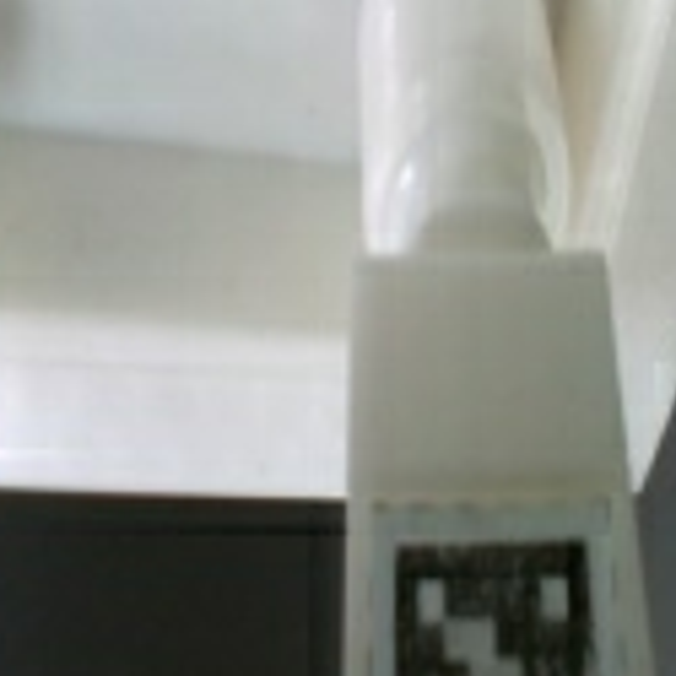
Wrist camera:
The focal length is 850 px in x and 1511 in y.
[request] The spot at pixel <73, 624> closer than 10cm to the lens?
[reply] No.
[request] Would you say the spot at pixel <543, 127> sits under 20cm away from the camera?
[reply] Yes.
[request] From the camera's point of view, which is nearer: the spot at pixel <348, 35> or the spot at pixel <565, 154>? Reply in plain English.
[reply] The spot at pixel <565, 154> is closer to the camera.
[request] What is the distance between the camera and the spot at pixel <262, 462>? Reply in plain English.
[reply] That's 16.1cm.
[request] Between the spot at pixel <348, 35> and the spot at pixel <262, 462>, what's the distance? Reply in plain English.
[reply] It comes to 4.7cm.
